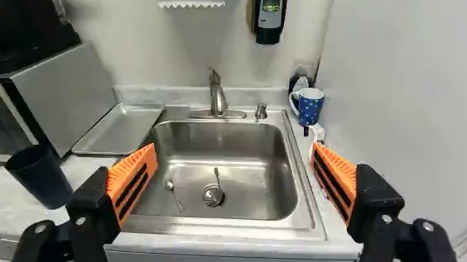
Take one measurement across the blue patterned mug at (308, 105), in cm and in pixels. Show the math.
Physical span: about 13.7 cm
Endpoints: (303, 89), (315, 122)
Span in the image = sqrt((315 - 303)^2 + (122 - 89)^2) = 35 px
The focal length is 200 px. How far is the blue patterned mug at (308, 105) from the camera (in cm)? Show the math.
Distance from the camera = focal length * physical span / span in the image = 200 * 13.7 / 35 = 78.3 cm
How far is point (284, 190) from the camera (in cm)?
64.8
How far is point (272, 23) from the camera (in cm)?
69.4
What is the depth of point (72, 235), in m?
0.097
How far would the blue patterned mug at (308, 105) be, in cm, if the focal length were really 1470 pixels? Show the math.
Distance from the camera = focal length * physical span / span in the image = 1470 * 13.7 / 35 = 575.4 cm
